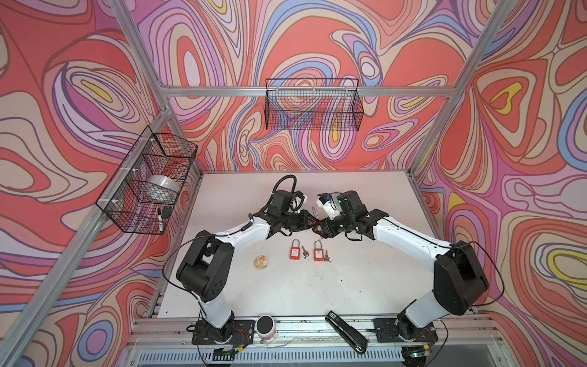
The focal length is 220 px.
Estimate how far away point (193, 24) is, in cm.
76.9
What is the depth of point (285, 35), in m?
0.803
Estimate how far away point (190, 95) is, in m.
0.954
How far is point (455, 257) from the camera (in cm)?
49.9
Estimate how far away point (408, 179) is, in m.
1.238
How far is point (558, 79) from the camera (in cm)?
58.2
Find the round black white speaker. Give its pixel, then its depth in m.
(265, 324), 0.713 m
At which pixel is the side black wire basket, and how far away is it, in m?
(143, 194), 0.733 m
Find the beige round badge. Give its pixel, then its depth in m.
(260, 261), 0.899 m
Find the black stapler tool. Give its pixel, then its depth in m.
(358, 342), 0.675 m
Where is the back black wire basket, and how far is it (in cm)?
(314, 104), 99.8 cm
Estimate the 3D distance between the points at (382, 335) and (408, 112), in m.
0.924
